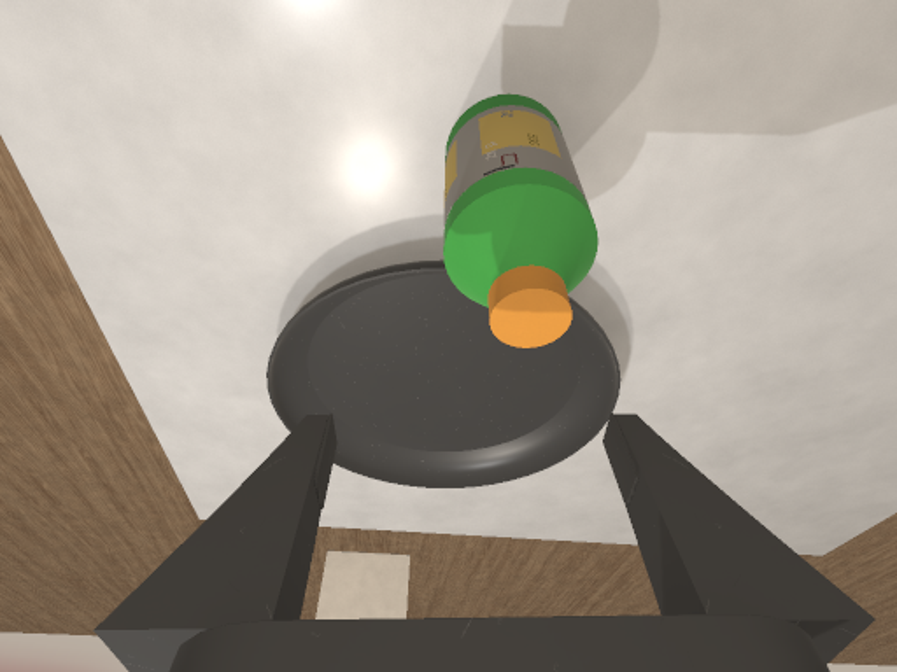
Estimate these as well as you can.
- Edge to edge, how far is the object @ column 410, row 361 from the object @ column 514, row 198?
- approx. 0.023 m
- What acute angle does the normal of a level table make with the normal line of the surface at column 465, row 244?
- approx. 54°
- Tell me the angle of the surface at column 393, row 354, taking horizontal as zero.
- approx. 0°
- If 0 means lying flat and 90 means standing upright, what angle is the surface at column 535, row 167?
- approx. 90°
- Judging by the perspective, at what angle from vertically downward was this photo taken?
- approx. 45°
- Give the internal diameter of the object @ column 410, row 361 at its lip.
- approx. 0.260 m
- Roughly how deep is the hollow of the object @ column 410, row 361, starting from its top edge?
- approx. 0.025 m
